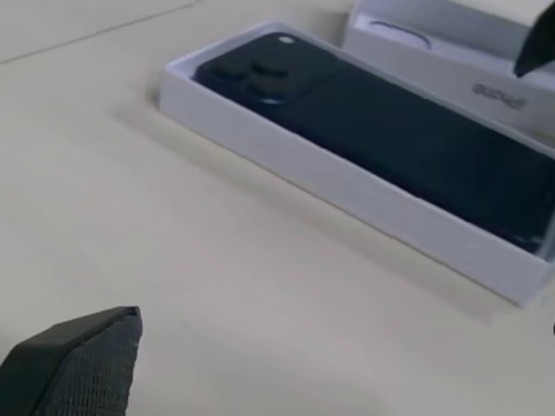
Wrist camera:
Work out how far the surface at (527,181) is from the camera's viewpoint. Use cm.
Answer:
It's roughly 26.1 centimeters from the lens.
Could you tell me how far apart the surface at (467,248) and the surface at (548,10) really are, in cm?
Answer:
approx 18.1 centimeters
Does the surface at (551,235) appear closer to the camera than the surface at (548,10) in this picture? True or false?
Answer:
true
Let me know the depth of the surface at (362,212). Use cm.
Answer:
24.7 centimeters or so.
